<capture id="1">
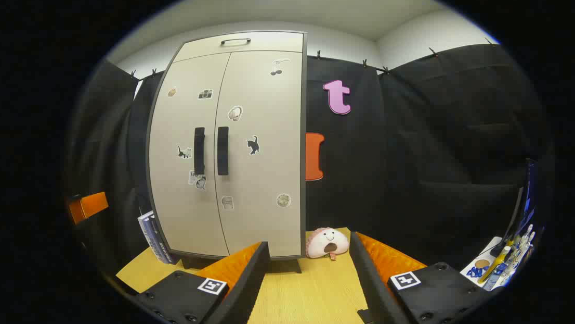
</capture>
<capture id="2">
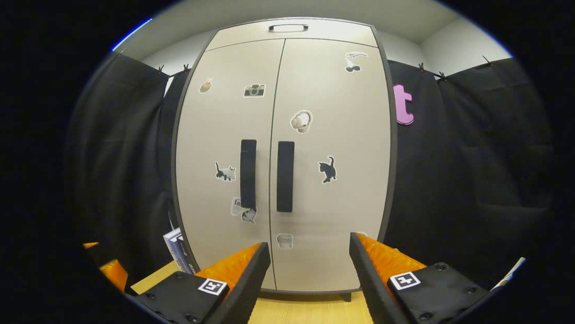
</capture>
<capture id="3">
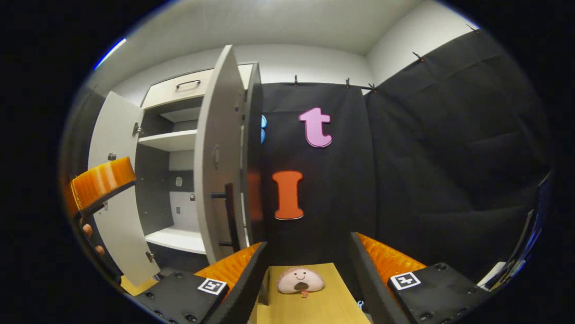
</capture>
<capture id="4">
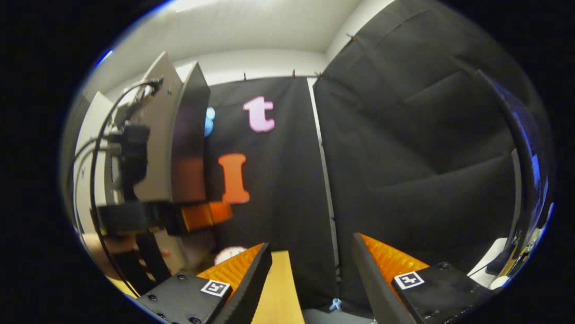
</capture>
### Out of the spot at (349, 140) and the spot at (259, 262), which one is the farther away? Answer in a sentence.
The more distant is the spot at (349, 140).

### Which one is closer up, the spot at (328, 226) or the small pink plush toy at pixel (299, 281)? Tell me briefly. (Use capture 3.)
The small pink plush toy at pixel (299, 281).

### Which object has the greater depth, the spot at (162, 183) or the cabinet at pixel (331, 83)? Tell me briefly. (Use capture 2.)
The spot at (162, 183), by depth.

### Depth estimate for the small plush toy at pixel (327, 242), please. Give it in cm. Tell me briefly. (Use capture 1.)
Approximately 65.5 cm.

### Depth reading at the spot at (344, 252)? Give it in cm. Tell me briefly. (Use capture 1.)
Looks like 67.5 cm.

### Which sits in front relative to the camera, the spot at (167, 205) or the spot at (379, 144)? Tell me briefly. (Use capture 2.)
Looks like the spot at (379, 144).

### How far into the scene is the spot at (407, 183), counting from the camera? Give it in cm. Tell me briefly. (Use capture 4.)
Looks like 59.5 cm.

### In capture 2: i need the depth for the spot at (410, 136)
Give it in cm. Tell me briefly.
Roughly 75.8 cm from the viewpoint.

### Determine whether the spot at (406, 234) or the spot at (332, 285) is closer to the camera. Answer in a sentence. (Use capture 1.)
The spot at (332, 285) is nearer.

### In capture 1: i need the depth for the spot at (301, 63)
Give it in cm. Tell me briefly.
Somewhere near 49.6 cm.

